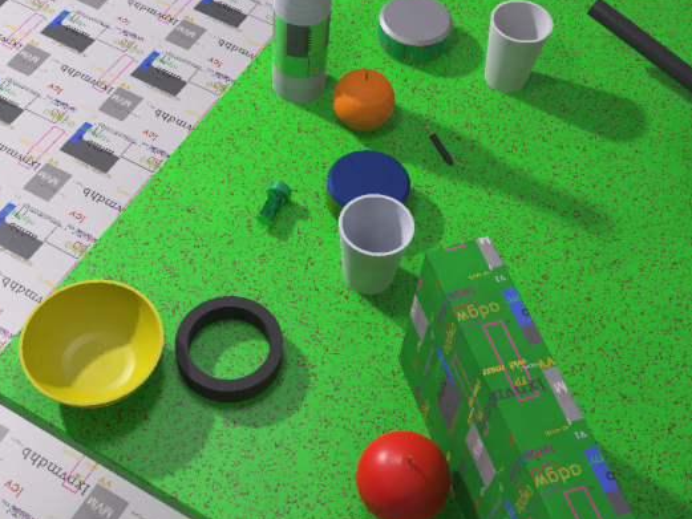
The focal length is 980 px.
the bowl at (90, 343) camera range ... 89.7 centimeters
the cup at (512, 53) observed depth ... 105.9 centimeters
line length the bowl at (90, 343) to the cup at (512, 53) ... 53.7 centimeters
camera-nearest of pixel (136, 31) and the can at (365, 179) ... the can at (365, 179)
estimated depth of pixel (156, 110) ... 186.4 centimeters
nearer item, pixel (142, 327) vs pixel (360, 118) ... pixel (142, 327)
